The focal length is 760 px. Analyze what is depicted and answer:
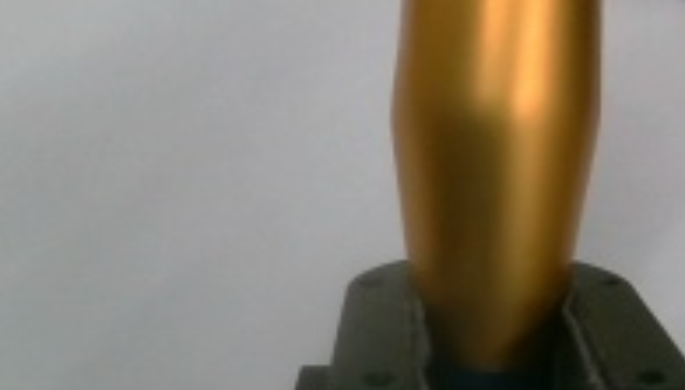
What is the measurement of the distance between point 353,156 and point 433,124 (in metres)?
0.135

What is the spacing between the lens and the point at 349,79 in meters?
0.226

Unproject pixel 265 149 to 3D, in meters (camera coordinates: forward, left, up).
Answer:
(0.212, 0.020, 0.012)

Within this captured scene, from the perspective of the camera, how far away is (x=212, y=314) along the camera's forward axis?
184 millimetres

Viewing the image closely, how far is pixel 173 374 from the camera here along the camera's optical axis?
0.176 meters

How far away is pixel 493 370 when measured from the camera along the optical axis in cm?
7.7

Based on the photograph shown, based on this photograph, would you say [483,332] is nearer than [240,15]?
Yes

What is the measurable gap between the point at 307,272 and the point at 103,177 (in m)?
0.060

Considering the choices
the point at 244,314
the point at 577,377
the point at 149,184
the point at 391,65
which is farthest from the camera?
the point at 391,65

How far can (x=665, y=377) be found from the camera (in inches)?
2.44

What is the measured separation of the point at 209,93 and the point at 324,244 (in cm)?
5.9

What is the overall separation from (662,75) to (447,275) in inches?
7.10

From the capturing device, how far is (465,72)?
0.073 m

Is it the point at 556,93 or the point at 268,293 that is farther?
the point at 268,293

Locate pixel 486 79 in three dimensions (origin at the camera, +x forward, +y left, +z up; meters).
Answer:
(0.073, -0.014, 0.011)

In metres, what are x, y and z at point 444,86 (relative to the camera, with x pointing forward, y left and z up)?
(0.075, -0.010, 0.010)

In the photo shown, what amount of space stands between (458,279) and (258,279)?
118 millimetres

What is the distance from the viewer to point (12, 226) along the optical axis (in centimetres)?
19.7

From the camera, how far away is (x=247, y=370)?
0.578 feet

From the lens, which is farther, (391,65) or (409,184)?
(391,65)

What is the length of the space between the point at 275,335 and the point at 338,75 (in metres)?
0.083

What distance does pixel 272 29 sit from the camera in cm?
23.7

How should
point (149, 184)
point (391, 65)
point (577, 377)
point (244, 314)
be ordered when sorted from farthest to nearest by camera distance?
point (391, 65)
point (149, 184)
point (244, 314)
point (577, 377)
